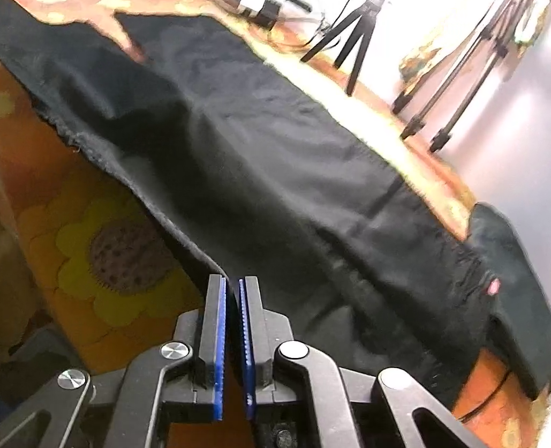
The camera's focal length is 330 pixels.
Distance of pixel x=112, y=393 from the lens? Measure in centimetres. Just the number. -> 6.3
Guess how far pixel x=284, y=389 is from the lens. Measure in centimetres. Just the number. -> 7.2
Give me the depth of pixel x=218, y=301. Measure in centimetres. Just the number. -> 10.1
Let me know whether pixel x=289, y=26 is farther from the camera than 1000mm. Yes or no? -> no
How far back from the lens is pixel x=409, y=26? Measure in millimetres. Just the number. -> 507
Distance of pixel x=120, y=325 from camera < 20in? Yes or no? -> yes
